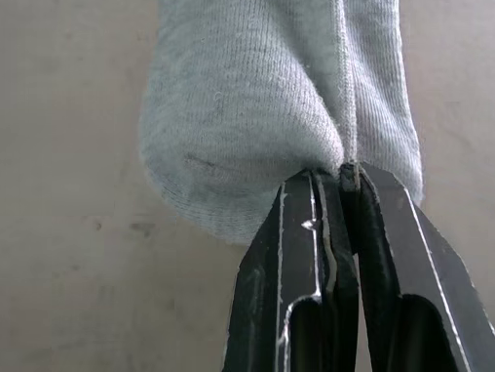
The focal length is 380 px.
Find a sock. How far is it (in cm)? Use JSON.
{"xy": [278, 76], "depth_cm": 9.9}
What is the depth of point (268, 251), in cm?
6.5
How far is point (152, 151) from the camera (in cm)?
10.7
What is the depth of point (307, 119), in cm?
9.3
